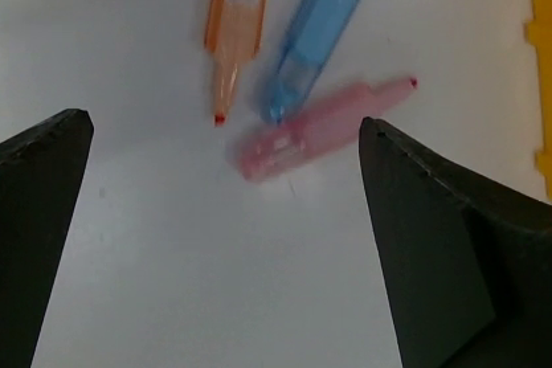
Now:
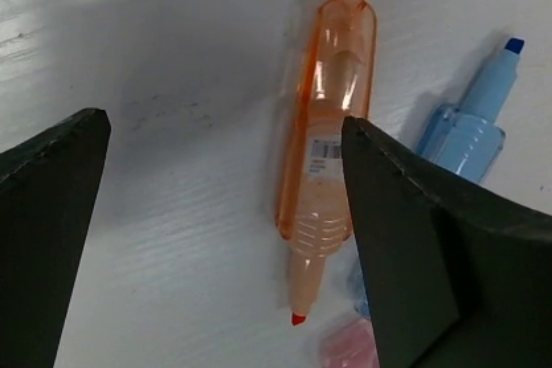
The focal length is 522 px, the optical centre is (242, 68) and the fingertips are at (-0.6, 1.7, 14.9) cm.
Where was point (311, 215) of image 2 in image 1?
[229, 33]
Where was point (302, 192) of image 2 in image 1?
[223, 16]
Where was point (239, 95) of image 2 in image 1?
out of view
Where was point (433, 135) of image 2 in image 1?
out of view
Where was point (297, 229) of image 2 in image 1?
[219, 45]
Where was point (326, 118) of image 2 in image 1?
out of view
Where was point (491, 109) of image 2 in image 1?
out of view
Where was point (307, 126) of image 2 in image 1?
out of view
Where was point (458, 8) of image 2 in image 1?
out of view
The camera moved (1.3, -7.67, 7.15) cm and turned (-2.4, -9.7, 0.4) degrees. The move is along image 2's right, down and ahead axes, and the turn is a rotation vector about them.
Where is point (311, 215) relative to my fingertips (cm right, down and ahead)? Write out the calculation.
Match in image 1: (229, 33)
Lens distortion: small
Corrected for the turn = (229, 33) rotated by (2.4, 9.7, -0.4) degrees = (318, 10)
Parallax in y = 10 - 215 = -205 px
Pixels from centre = 10 - 68 = -58 px
Depth = (focal length · move down - pixels from centre · move ahead) / parallax = (522 · (-7.67) - (-58) · 7.15) / (-205) = (-4003.74 - (-414.7)) / (-205) = -3589.04 / (-205) = 17.5 cm
Right of the camera = (x - centre x) · depth / focal length = (311 - 242) · 17.5 / 522 = 2.3 cm
Down from the camera = (y - centre y) · depth / focal length = (215 - 68) · 17.5 / 522 = 4.9 cm
From the fingertips = (right, down, depth) - fingertips = (2.3, 4.9, 17.5) - (-0.6, 1.7, 14.9) = (2.9, 3.2, 2.6) cm
Would the fingertips close on that exact spot? no
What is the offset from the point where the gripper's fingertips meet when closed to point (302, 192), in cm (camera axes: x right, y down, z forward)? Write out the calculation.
Match in image 1: (223, 16)
Lens distortion: small
Corrected for the turn = (223, 16) rotated by (2.4, 9.7, -0.4) degrees = (311, -7)
Parallax in y = -7 - 192 = -199 px
Pixels from centre = -7 - 68 = -75 px
Depth = (focal length · move down - pixels from centre · move ahead) / parallax = (522 · (-7.67) - (-75) · 7.15) / (-199) = (-4003.74 - (-536.25)) / (-199) = -3467.49 / (-199) = 17.4 cm
Right of the camera = (x - centre x) · depth / focal length = (302 - 242) · 17.4 / 522 = 2.0 cm
Down from the camera = (y - centre y) · depth / focal length = (192 - 68) · 17.4 / 522 = 4.1 cm
From the fingertips = (right, down, depth) - fingertips = (2.0, 4.1, 17.4) - (-0.6, 1.7, 14.9) = (2.6, 2.4, 2.5) cm
Would the fingertips close on that exact spot? no
